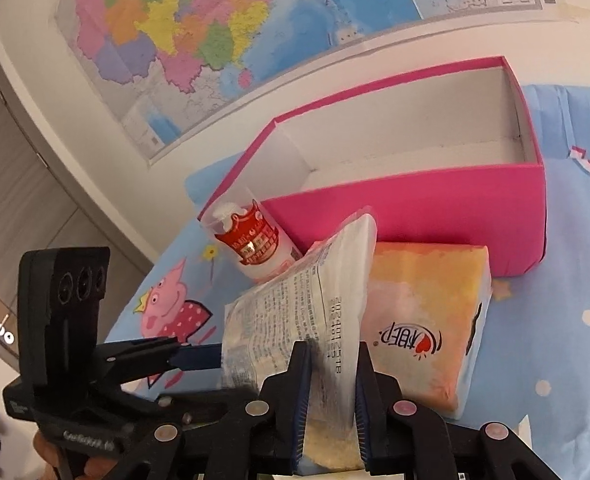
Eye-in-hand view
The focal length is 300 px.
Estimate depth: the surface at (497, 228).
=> roughly 0.135m
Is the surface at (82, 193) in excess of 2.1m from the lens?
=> nope
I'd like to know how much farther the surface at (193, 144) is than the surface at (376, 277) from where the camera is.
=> roughly 0.450m
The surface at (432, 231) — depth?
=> roughly 0.160m
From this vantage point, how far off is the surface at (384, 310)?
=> roughly 0.140m
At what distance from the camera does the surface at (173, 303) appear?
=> roughly 0.390m
